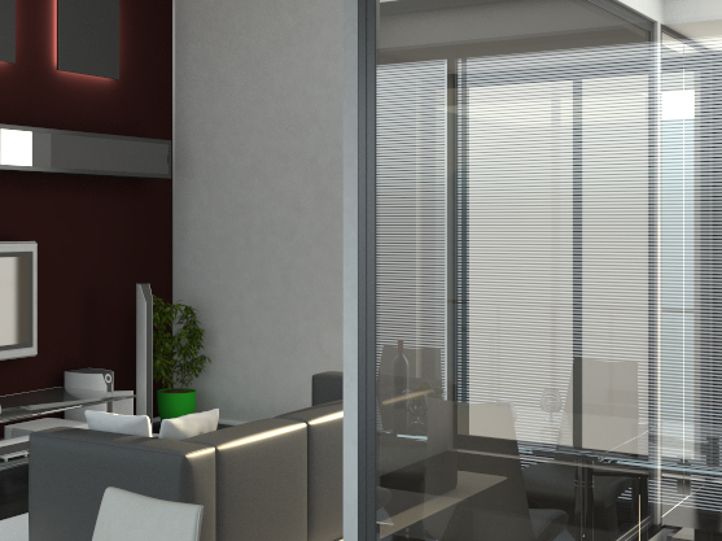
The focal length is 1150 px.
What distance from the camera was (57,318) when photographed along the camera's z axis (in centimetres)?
835

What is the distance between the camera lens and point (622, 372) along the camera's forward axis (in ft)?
10.2

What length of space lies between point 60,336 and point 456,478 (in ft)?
18.4

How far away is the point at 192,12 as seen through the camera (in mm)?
9354

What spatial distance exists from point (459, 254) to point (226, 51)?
20.6 feet

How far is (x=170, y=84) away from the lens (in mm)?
9446

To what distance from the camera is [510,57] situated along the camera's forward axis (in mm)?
3220

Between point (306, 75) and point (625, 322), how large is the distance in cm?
608

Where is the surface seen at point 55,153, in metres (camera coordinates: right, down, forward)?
(-2.14, -0.81, 7.86)

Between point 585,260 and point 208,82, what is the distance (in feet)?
21.7

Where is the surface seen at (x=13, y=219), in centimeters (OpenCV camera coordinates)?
(-245, -35, 793)

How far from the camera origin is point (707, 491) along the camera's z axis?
119 inches

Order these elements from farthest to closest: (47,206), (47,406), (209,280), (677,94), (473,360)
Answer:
(209,280) → (47,206) → (47,406) → (473,360) → (677,94)

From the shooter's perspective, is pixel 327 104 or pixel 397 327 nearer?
pixel 397 327

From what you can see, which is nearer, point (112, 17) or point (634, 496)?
point (634, 496)

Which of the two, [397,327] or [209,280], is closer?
[397,327]

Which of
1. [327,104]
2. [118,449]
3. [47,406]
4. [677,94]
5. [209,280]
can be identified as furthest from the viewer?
[209,280]

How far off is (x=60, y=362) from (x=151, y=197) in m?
1.63

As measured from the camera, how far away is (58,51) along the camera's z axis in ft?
26.9

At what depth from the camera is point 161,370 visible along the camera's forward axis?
29.3 ft

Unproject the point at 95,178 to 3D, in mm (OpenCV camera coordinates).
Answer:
(-2038, -705, 8666)

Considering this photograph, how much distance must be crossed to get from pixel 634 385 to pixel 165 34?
7.07 meters

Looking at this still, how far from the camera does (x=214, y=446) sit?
496 centimetres
